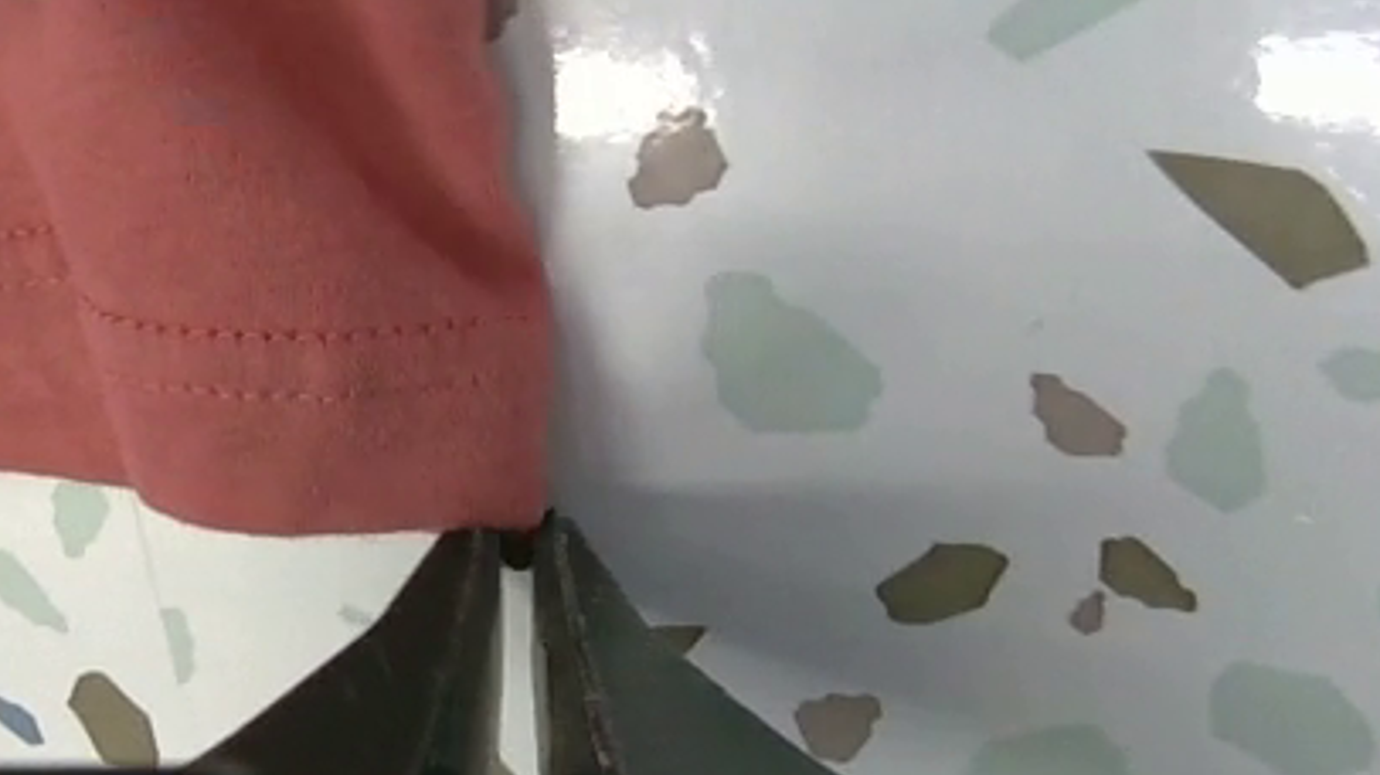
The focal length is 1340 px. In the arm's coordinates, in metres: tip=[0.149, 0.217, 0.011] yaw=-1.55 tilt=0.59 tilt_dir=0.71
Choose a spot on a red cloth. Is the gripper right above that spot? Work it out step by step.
Red cloth: pixel (171, 226)
Where the gripper would land: (529, 534)
Error right in the picture ≈ -0.031 m
Error up in the picture ≈ 0.038 m
Picture right, in the arm's axes = (cos(yaw), sin(yaw)) = (cos(-1.55), sin(-1.55)) = (0.021, -1.000)
Picture up, in the arm's axes = (-sin(yaw), cos(yaw)) = (1.000, 0.021)
Move = error right * picture right + error up * picture up = -0.031 * (0.021, -1.000) + 0.038 * (1.000, 0.021) = (0.037, 0.032) m
Target = tip + move = (0.149, 0.217) + (0.037, 0.032) = (0.186, 0.249) m
Length of the move = sqrt(0.037^2 + 0.032^2) = 0.049 m
Lined up (within 0.02 m)? 0.049 >= 0.02, so no
